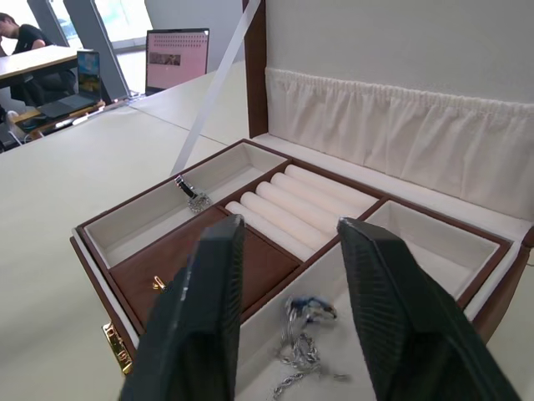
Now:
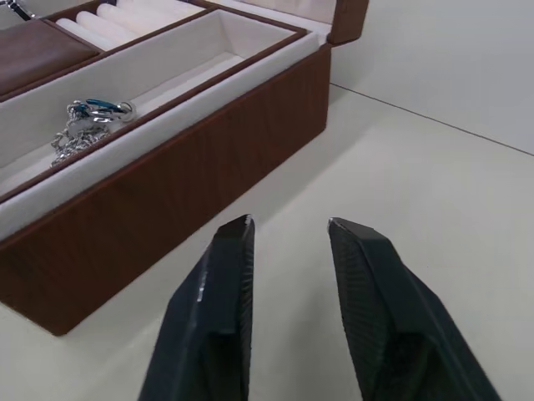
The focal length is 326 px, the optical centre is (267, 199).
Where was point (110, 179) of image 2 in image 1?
out of view
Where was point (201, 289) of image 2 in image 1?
on the gripper
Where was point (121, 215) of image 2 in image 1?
out of view
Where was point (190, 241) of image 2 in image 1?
out of view
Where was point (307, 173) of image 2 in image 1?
hidden
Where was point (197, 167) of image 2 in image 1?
out of view
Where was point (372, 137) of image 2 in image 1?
out of view
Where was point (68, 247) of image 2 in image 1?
out of view
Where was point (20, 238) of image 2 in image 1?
out of view
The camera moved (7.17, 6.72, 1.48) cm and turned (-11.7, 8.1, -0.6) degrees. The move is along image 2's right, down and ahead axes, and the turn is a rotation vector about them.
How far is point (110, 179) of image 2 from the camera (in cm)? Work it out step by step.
Match in image 1: out of view, so can't triangulate
Depth by eye ~ 10.8 cm
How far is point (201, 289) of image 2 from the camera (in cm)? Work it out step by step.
Match in image 1: it moves with the camera, so can't triangulate
Depth by eye ~ 6.5 cm
